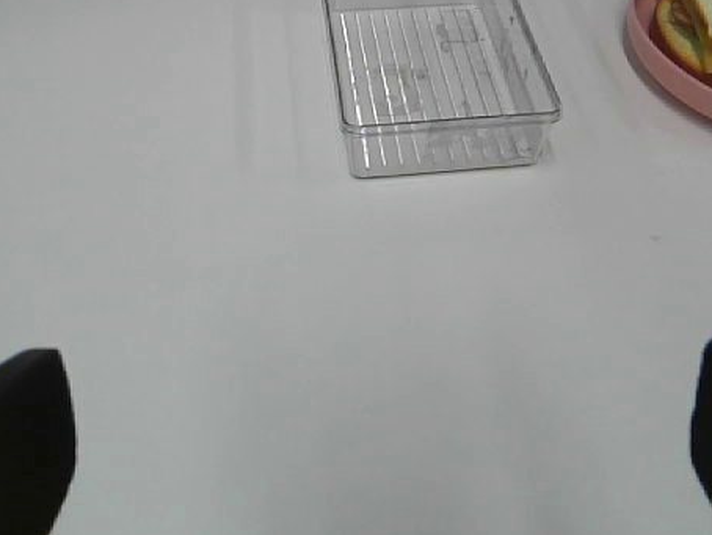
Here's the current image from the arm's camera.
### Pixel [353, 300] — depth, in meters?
0.426 meters

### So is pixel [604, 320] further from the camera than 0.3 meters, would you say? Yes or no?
Yes

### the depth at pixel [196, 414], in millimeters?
388 millimeters

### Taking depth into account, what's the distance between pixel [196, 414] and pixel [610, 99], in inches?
13.5 inches

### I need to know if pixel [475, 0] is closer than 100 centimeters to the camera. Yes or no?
Yes

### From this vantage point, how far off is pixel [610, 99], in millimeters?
523 millimeters

